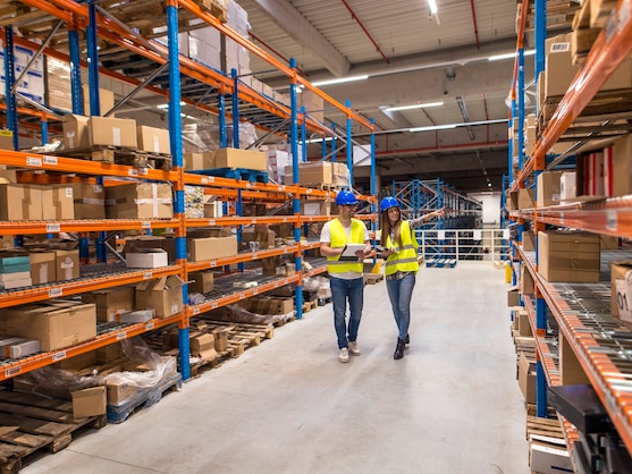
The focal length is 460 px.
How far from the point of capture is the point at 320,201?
31.5 ft

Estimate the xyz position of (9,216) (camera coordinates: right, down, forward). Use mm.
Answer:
(-2431, -167, 3617)

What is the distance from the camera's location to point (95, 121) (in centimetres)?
413

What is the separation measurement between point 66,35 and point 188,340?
4134 millimetres

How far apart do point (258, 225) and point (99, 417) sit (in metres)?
4.85

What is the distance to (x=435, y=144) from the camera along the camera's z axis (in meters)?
21.1

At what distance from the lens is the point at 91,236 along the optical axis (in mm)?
7653

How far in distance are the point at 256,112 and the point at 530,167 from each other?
20.7 ft

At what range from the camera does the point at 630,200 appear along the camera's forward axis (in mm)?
1234

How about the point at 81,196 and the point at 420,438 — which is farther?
the point at 81,196

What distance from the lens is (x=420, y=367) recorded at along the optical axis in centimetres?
552

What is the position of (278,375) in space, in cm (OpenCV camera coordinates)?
(-43, 160, 532)

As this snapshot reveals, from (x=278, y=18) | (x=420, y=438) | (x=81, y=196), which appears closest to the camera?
(x=420, y=438)

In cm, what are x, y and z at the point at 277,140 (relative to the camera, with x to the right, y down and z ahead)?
(-118, -295, 1403)

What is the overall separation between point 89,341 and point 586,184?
3.96 metres

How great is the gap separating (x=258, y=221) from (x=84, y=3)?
11.2 ft

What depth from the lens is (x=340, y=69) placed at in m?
12.3

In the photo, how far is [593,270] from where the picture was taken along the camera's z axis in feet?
10.1

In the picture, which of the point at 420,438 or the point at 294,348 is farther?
the point at 294,348

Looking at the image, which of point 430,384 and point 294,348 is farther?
point 294,348

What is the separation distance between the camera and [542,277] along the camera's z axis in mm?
3375

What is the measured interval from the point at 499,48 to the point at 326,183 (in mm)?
5976

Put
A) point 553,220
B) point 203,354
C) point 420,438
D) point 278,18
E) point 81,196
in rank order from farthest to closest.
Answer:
1. point 278,18
2. point 203,354
3. point 81,196
4. point 420,438
5. point 553,220
